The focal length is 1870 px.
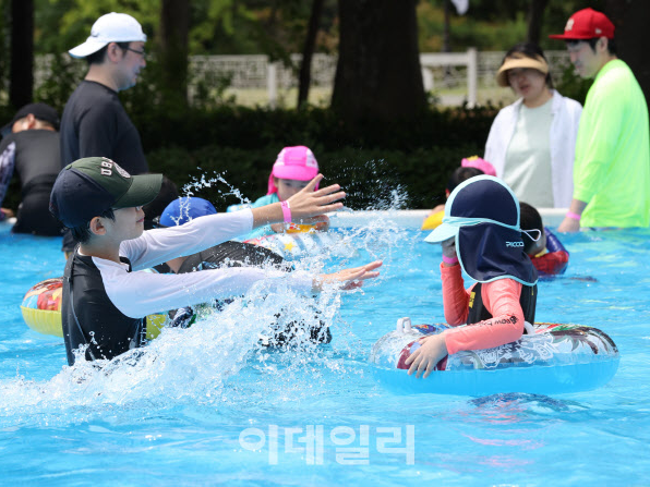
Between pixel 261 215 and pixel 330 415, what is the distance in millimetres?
1038

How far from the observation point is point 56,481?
25.3 ft

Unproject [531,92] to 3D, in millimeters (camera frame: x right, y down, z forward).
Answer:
(1821, -1336, 16468)

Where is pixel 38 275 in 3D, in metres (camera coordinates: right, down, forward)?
(-2.50, 0.28, 16.31)

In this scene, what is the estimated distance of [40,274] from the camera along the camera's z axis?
16361 millimetres

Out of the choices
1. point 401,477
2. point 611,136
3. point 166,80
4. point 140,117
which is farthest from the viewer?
point 166,80

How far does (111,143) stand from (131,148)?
32 centimetres

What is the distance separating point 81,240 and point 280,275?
0.93 meters

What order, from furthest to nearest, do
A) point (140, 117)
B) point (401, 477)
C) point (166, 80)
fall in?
point (166, 80)
point (140, 117)
point (401, 477)

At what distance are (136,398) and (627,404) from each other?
96.6 inches

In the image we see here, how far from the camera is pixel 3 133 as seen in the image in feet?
64.8

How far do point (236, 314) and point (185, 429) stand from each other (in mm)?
1230

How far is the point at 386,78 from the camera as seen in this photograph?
27.8 m

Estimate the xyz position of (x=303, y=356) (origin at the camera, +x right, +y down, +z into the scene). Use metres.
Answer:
(-0.13, 0.67, 11.07)

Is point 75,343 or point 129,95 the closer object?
point 75,343

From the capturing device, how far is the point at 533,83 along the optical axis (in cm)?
1639

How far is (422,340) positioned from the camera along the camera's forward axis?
918 cm

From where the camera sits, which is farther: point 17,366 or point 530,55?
point 530,55

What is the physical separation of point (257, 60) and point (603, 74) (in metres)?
53.2

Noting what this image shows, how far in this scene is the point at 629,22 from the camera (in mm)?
24357

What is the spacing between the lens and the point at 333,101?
92.6 feet

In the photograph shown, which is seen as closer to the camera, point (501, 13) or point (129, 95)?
point (129, 95)

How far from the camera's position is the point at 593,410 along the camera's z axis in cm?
919
